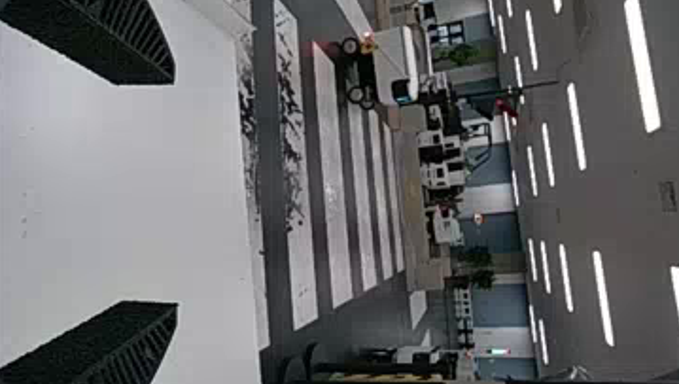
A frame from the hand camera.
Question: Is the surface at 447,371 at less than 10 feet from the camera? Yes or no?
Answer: yes

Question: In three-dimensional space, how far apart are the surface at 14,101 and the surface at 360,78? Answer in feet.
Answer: 14.1

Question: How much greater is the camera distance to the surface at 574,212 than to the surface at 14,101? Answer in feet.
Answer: 21.0

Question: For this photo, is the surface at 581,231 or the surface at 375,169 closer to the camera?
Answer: surface at 375,169

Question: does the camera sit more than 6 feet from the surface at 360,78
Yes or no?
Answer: yes

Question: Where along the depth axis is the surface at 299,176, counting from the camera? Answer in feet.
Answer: 9.5

